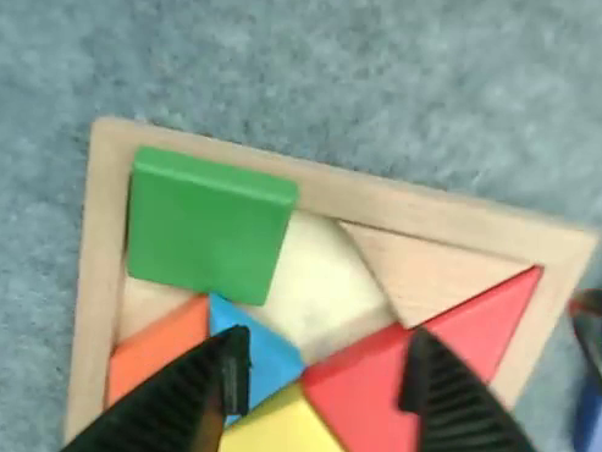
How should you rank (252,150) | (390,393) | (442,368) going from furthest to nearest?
(390,393)
(252,150)
(442,368)

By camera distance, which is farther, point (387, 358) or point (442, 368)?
point (387, 358)

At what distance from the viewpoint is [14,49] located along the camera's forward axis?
124mm

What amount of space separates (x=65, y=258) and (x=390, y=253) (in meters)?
0.08

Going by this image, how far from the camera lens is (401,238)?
0.13 m

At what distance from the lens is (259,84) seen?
0.418 feet

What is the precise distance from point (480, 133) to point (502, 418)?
0.219 ft

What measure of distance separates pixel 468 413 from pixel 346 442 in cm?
6.8

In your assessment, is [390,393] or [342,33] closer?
[342,33]

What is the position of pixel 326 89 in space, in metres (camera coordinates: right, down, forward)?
(0.006, -0.031, 0.128)

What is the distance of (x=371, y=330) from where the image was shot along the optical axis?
147 millimetres

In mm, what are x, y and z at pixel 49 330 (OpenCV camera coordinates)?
(-70, 29, 152)

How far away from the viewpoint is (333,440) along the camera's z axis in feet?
0.50

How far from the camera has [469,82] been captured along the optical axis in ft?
0.42

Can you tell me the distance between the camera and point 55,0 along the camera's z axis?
12.0cm

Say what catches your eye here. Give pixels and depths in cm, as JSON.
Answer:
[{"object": "green square", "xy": [208, 225], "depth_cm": 12.5}]

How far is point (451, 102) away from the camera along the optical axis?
0.13 metres

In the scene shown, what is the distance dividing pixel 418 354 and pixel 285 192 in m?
0.04
